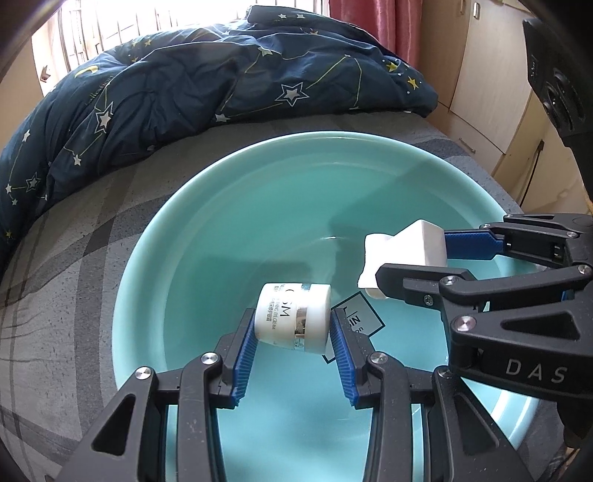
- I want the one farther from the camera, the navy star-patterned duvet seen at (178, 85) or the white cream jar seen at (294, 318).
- The navy star-patterned duvet
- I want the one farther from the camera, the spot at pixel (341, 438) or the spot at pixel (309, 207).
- The spot at pixel (309, 207)
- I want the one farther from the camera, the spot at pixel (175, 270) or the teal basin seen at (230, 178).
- The teal basin seen at (230, 178)
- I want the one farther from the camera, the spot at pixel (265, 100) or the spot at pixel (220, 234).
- The spot at pixel (265, 100)
